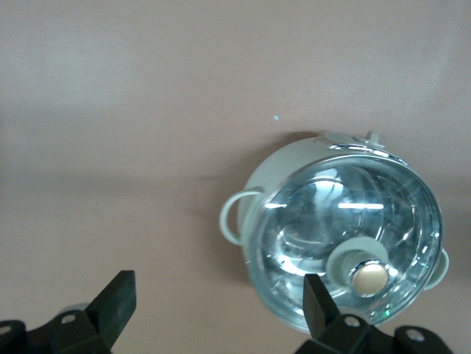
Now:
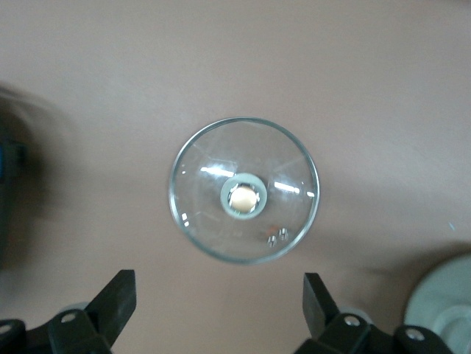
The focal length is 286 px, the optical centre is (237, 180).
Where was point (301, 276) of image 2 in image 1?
[128, 195]
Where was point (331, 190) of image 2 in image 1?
[134, 95]
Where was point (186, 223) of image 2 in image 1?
out of view
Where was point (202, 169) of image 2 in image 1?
out of view
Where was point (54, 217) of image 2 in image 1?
out of view
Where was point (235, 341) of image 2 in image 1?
[80, 273]
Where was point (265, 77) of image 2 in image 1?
out of view
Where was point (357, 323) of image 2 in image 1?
on the gripper
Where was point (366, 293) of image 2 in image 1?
[200, 201]
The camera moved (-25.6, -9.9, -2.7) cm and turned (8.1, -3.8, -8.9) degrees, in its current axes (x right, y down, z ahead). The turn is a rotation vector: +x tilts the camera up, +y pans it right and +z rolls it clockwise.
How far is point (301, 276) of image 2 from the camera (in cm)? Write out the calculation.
Match in image 1: (128, 195)
Lens distortion: small
With the camera's turn undone = (128, 195) rotated by (-8.1, 3.8, 8.9) degrees = (144, 220)
Shift in x = 144 − 301 = -157 px
Pixels from centre = 144 − 237 = -93 px
Depth = (focal length × move right − pixels from centre × move ahead) / shift = (286 × (-25.6) − (-93) × (-2.7)) / (-157) = (-7321.6 − 251.1) / (-157) = -7572.7 / (-157) = 48.2 cm
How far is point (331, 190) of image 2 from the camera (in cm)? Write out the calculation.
Match in image 1: (134, 95)
Lens distortion: small
With the camera's turn undone = (134, 95) rotated by (-8.1, 3.8, 8.9) degrees = (168, 126)
Shift in x = 168 − 331 = -163 px
Pixels from centre = 168 − 237 = -69 px
Depth = (focal length × move right − pixels from centre × move ahead) / shift = (286 × (-25.6) − (-69) × (-2.7)) / (-163) = (-7321.6 − 186.3) / (-163) = -7507.9 / (-163) = 46.1 cm
